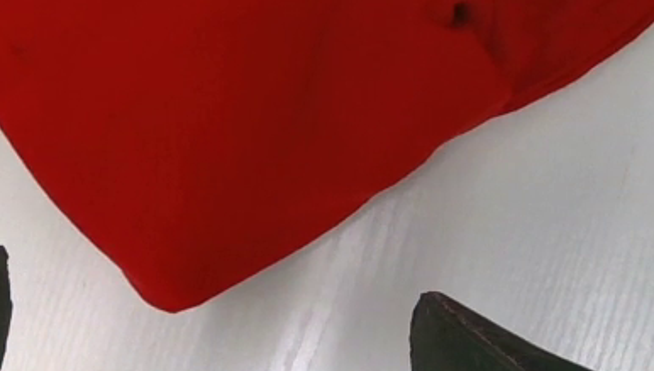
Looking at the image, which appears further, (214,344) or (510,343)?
(214,344)

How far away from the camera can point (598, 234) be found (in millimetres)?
256

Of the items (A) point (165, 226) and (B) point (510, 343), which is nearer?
(B) point (510, 343)

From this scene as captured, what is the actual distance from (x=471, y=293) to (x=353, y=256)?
0.042 metres

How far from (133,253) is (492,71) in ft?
0.433

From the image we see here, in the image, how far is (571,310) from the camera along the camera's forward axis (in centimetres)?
25.5

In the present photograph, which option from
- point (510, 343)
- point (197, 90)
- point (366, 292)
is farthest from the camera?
point (366, 292)

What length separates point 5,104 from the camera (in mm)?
240

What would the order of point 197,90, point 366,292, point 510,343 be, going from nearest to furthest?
point 510,343
point 197,90
point 366,292

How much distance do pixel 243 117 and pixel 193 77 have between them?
21 millimetres

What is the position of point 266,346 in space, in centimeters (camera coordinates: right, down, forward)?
(-2.3, 5.9, 26.5)

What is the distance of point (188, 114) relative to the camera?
237 millimetres

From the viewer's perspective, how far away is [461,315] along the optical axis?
0.127 meters

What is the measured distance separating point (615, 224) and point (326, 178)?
9.5 cm

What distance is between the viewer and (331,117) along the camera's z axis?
25.1cm

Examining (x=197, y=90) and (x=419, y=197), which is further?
(x=419, y=197)

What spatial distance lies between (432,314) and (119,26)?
0.157 meters

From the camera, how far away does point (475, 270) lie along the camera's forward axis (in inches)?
10.19

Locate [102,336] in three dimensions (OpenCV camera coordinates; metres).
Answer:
(-0.087, 0.058, 0.272)

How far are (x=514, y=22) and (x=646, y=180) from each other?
2.63 inches

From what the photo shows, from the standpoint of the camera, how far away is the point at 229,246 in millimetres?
245

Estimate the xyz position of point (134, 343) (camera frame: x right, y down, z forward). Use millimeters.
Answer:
(-74, 60, 270)

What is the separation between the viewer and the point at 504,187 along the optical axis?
0.853 ft
